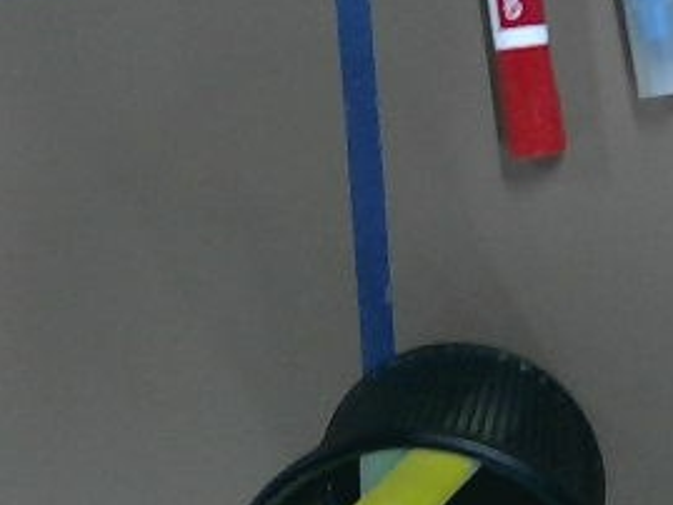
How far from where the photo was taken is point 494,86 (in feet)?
1.061

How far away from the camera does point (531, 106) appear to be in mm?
310

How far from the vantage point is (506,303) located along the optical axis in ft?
1.087

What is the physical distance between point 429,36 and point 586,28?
4.5cm

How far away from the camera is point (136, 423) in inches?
14.15

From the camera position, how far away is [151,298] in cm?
35.3

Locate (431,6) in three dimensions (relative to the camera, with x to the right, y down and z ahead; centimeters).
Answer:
(2.7, -7.0, 32.4)

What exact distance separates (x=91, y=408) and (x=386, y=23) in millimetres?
146

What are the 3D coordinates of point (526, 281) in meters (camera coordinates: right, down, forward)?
(0.054, 0.008, 0.329)

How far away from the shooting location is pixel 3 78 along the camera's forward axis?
352mm

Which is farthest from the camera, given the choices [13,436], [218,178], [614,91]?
[13,436]

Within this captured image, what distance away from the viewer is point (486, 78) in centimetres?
32.4

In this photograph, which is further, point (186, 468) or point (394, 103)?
point (186, 468)

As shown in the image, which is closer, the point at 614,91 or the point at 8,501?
the point at 614,91

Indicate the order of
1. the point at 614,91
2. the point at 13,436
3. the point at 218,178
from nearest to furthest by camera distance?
the point at 614,91 < the point at 218,178 < the point at 13,436

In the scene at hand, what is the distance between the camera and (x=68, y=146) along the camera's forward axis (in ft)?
1.152

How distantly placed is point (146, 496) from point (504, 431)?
0.471 feet

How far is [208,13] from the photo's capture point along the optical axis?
1.105ft

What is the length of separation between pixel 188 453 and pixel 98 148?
3.74 inches

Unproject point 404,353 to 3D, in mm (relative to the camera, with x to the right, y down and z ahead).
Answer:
(20, 29, 336)

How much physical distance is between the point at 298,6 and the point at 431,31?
3.9cm

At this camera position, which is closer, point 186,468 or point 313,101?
point 313,101

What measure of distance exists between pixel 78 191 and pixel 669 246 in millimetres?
174
